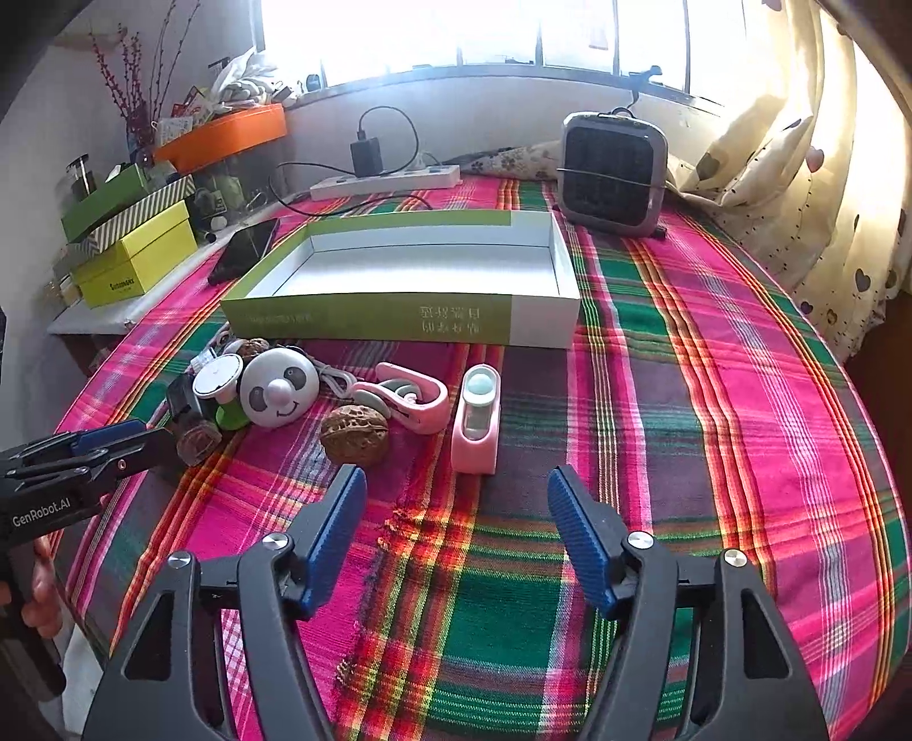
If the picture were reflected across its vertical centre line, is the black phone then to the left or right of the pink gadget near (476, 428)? Right.
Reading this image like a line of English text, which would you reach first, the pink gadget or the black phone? The black phone.
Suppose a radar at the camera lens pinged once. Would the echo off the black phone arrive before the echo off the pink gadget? No.
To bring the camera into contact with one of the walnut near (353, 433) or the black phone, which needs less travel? The walnut.
